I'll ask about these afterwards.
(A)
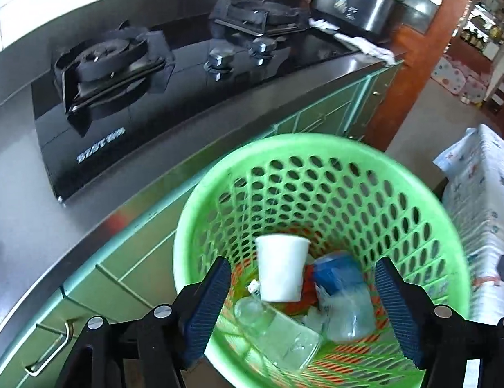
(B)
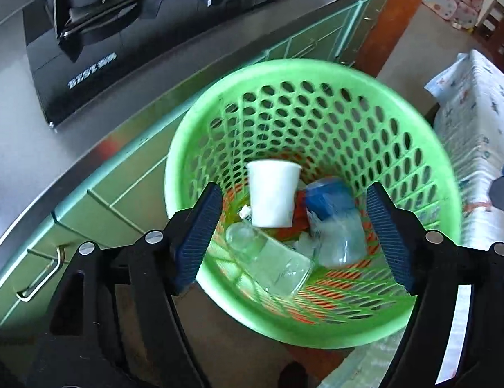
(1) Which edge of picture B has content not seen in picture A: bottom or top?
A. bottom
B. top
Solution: A
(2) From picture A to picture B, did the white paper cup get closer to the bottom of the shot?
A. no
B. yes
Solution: A
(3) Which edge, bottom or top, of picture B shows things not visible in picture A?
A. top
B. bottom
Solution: B
